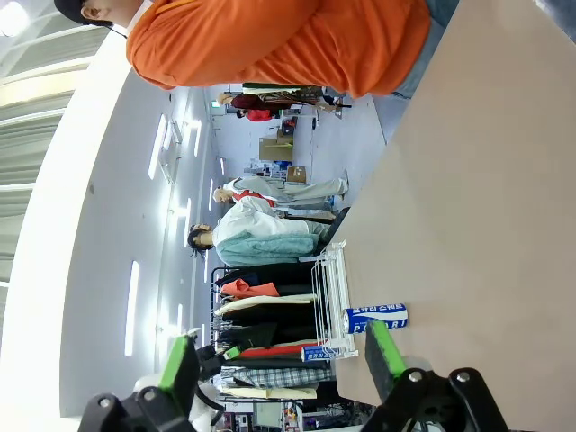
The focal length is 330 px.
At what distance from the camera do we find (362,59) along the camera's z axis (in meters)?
0.63

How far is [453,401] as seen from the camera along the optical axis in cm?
8.9

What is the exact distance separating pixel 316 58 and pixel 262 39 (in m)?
0.13

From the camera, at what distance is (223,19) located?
0.53 m

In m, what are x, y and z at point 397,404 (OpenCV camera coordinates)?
(0.037, 0.057, 0.090)

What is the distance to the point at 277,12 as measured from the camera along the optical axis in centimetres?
51.9

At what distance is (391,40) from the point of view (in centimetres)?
59.7

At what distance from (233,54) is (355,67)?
25.9 centimetres

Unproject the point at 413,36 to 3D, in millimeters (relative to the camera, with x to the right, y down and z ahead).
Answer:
(286, -417, 599)

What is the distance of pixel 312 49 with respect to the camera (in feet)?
1.99

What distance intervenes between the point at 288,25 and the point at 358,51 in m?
0.16

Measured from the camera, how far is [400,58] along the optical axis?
25.06 inches

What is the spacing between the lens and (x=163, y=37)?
1.825 ft

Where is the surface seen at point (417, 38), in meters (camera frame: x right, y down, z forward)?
(0.295, -0.414, 0.600)

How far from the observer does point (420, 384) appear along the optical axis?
3.79 inches
